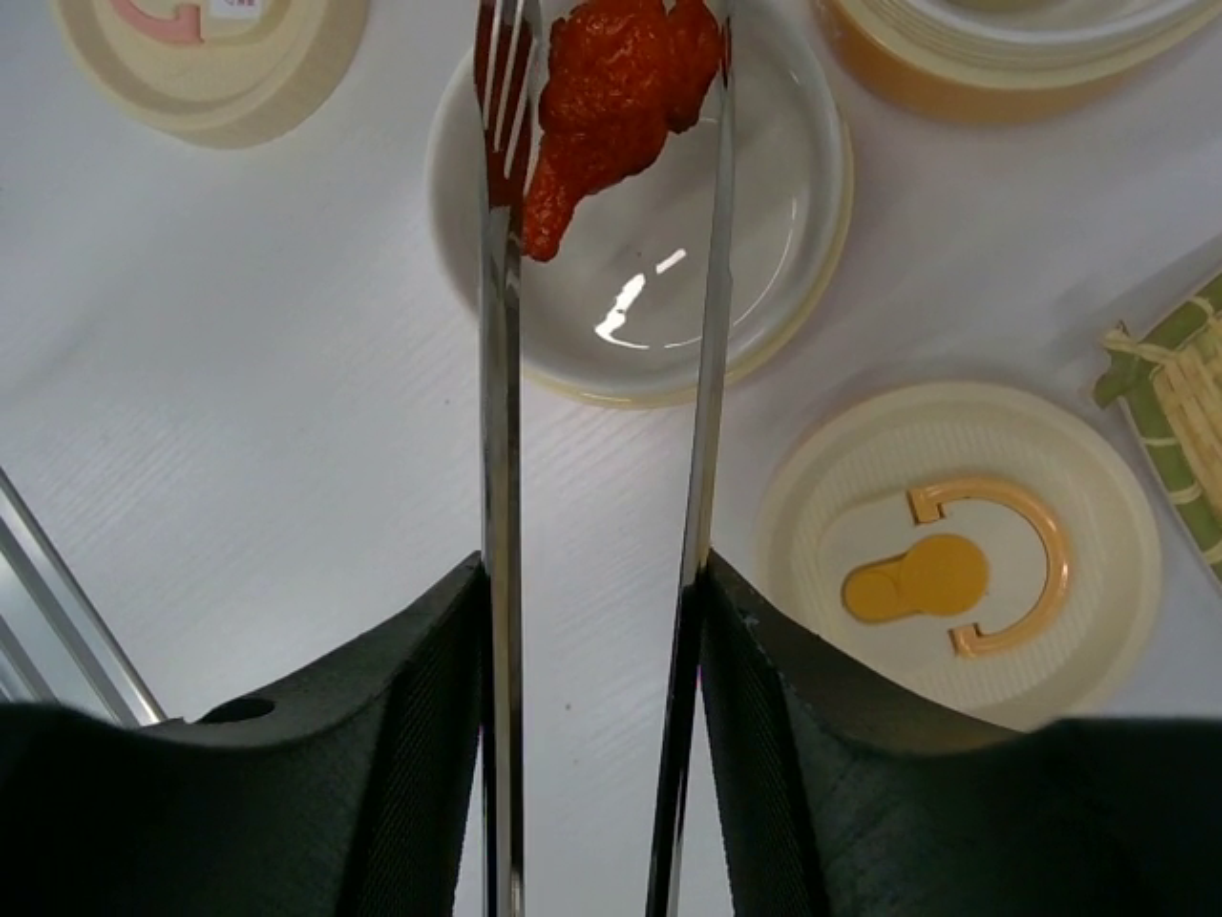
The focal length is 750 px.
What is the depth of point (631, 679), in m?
0.265
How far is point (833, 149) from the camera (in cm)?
18.0
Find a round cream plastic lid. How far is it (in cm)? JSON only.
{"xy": [990, 467], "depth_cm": 22.0}
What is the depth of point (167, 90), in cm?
26.1
